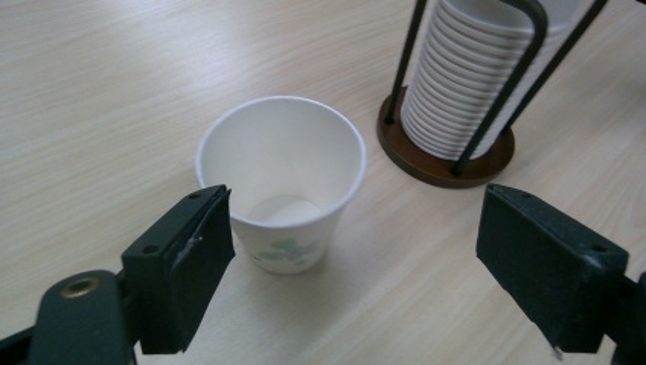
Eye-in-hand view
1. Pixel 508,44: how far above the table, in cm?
10.5 centimeters
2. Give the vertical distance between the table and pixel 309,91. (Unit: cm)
0.0 centimeters
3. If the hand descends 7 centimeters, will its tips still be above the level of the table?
yes
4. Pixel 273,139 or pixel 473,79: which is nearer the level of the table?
pixel 273,139
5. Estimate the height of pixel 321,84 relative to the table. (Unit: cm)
0.0 centimeters
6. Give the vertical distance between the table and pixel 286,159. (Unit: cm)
3.5 centimeters
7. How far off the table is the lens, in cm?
19.4 centimeters
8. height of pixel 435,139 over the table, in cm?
2.6 centimeters
